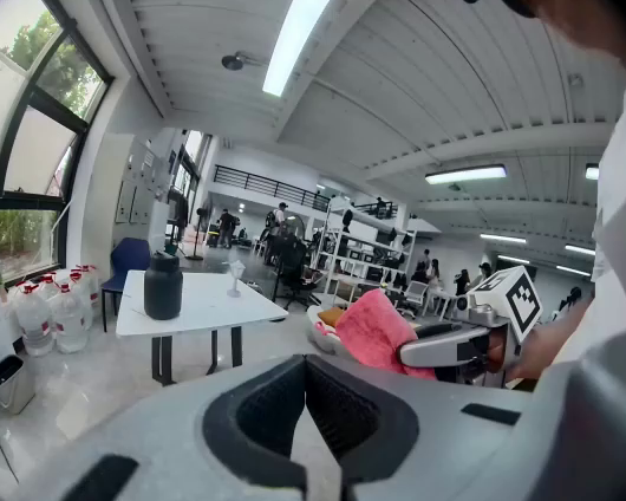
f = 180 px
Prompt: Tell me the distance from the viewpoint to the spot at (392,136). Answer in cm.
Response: approx. 230 cm

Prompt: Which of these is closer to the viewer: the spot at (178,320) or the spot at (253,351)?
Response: the spot at (178,320)

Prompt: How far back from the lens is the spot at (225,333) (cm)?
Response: approx. 160 cm

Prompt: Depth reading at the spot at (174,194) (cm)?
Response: approx. 333 cm

